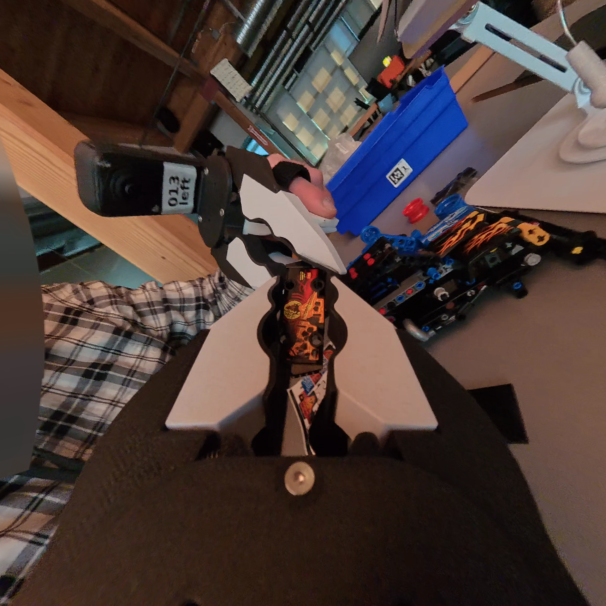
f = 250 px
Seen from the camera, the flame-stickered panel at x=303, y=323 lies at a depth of 0.13 m.
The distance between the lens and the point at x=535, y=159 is 0.25 m.
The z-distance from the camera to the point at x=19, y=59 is 2.31 m.
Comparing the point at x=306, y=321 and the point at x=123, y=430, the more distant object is the point at x=306, y=321.
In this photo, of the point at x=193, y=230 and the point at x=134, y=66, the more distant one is the point at x=134, y=66.
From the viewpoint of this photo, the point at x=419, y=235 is 0.21 m away.
